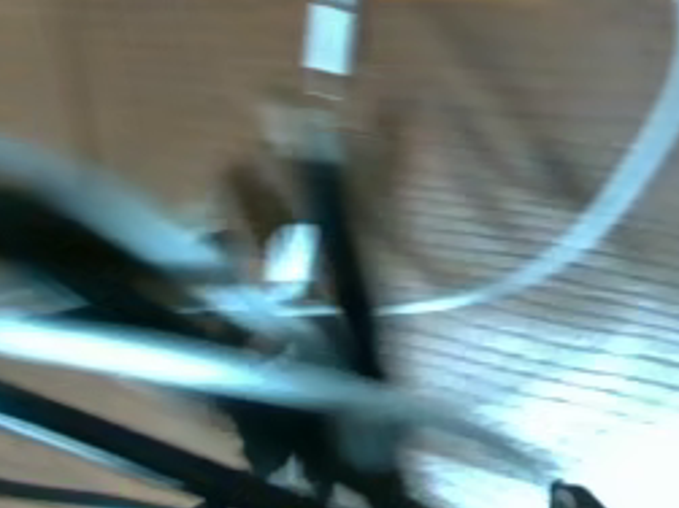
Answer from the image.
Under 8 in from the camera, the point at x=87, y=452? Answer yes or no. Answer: no
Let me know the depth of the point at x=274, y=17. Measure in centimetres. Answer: Close to 24.6 cm.
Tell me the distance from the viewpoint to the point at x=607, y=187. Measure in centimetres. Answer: About 20.7 cm from the camera.
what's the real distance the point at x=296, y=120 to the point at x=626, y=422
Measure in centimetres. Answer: Roughly 12.0 cm.
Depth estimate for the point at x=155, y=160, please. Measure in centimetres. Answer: 28.0 cm, roughly.
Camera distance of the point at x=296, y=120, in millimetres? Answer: About 249 mm.
